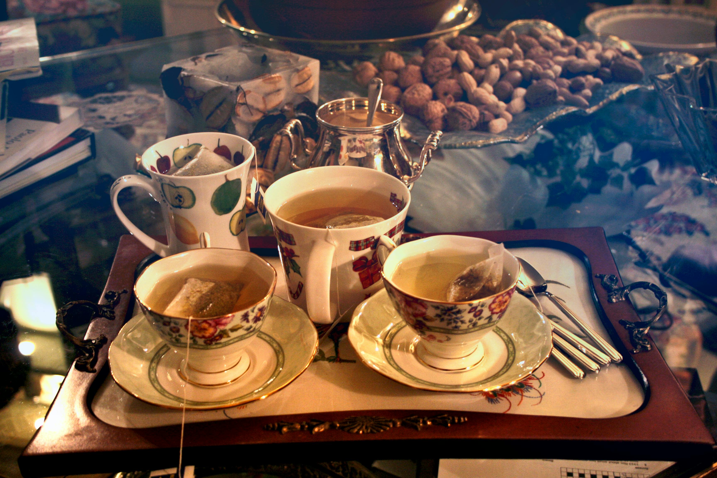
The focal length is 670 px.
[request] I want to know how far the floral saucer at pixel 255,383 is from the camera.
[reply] The camera is 42.8 centimeters from the floral saucer at pixel 255,383.
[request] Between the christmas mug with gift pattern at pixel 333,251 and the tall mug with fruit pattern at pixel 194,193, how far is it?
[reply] Approximately 11.5 centimeters.
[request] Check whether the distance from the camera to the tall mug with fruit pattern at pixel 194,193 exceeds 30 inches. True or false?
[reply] False.
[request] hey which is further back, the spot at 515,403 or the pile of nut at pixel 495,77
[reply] The pile of nut at pixel 495,77.
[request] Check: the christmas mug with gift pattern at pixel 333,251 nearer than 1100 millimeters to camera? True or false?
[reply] True.
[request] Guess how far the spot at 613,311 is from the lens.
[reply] Around 50.3 centimeters.
